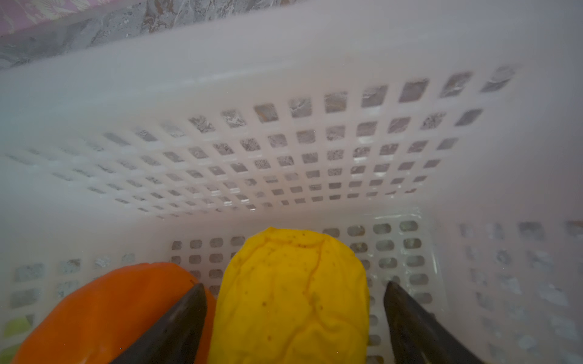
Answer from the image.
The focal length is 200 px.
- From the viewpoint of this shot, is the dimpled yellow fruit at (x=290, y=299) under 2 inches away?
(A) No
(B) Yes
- A
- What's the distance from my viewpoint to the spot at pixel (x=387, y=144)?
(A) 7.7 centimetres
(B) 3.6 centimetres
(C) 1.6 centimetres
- A
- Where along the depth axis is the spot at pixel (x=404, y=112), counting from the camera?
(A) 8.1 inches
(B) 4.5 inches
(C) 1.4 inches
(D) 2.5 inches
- D
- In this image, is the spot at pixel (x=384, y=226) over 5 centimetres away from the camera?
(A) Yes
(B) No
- A
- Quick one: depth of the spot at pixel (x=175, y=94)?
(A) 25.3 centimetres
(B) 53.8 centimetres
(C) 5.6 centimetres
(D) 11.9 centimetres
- C
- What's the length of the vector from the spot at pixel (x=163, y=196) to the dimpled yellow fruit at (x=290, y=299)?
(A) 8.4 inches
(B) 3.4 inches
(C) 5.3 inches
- B
